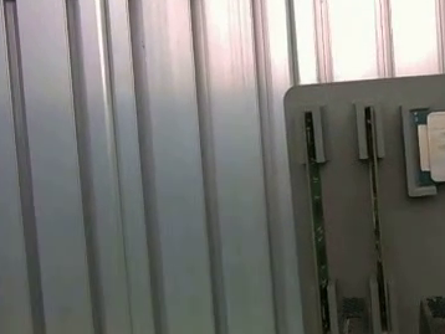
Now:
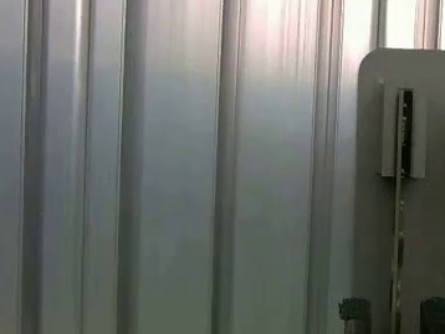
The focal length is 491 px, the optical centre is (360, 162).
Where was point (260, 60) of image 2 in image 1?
[222, 101]
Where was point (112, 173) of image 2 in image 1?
[137, 182]
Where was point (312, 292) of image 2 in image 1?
[271, 242]
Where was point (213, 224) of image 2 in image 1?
[204, 206]
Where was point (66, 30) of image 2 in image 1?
[98, 95]
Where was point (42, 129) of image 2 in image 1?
[90, 159]
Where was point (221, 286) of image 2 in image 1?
[214, 245]
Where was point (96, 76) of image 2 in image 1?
[120, 122]
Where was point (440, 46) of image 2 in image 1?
[334, 78]
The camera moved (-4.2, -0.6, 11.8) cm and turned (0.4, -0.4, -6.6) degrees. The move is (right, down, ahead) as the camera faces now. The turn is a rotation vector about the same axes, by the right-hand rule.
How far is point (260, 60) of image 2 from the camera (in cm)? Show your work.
In image 1: (222, 101)
Lens distortion: small
With the camera's turn undone = (222, 101) rotated by (-0.4, 0.4, 6.6) degrees = (234, 89)
Parallax in y = 89 − 60 = 29 px
Pixels from centre = 89 − 162 = -73 px
Depth = (focal length × move down − pixels from centre × move ahead) / parallax = (491 × (-0.6) − (-73) × 11.8) / 29 = (-294.6 − (-861.4)) / 29 = 566.8 / 29 = 19.5 cm
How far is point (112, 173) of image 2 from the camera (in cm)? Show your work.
In image 1: (137, 182)
Lens distortion: small
With the camera's turn undone = (137, 182) rotated by (-0.4, 0.4, 6.6) degrees = (140, 160)
Parallax in x = 140 − 112 = 28 px
Pixels from centre = 140 − 360 = -220 px
Depth = (focal length × move right − pixels from centre × move ahead) / parallax = (491 × (-4.2) − (-220) × 11.8) / 28 = (-2062.2 − (-2596)) / 28 = 533.8 / 28 = 19.1 cm
